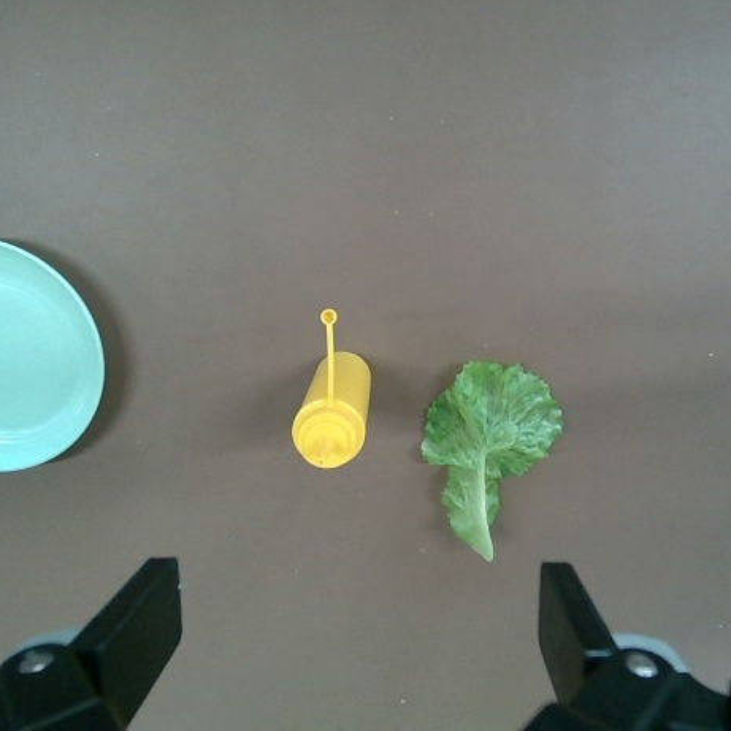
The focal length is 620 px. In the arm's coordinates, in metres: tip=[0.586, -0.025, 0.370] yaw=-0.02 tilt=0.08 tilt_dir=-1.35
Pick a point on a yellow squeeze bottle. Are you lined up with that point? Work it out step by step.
Yellow squeeze bottle: pixel (330, 422)
Spot straight below the gripper: (381, 339)
Offset right in the image ≈ -0.031 m
Offset up in the image ≈ -0.027 m
Image right, in the arm's axes = (cos(yaw), sin(yaw)) = (cos(-0.02), sin(-0.02)) = (1.000, -0.020)
Image up, in the arm's axes = (-sin(yaw), cos(yaw)) = (0.020, 1.000)
Move = offset right × image right + offset up × image up = -0.031 × (1.000, -0.020) + (-0.027) × (0.020, 1.000) = (-0.032, -0.026) m
New position = tip + move = (0.586, -0.025) + (-0.032, -0.026) = (0.554, -0.051) m
Length of the move = √((-0.032)² + (-0.026)²) = 0.041 m
Lined up (within 0.02 m)? 0.041 ≥ 0.02, so no
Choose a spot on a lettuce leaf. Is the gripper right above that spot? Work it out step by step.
Lettuce leaf: pixel (492, 425)
Spot straight below the gripper: (381, 339)
Offset right in the image ≈ 0.095 m
Offset up in the image ≈ -0.075 m
Image right, in the arm's axes = (cos(yaw), sin(yaw)) = (cos(-0.02), sin(-0.02)) = (1.000, -0.020)
Image up, in the arm's axes = (-sin(yaw), cos(yaw)) = (0.020, 1.000)
Move = offset right × image right + offset up × image up = 0.095 × (1.000, -0.020) + (-0.075) × (0.020, 1.000) = (0.093, -0.077) m
New position = tip + move = (0.586, -0.025) + (0.093, -0.077) = (0.679, -0.102) m
Length of the move = √(0.093² + (-0.077)²) = 0.121 m
Lined up (within 0.02 m)? 0.121 ≥ 0.02, so no
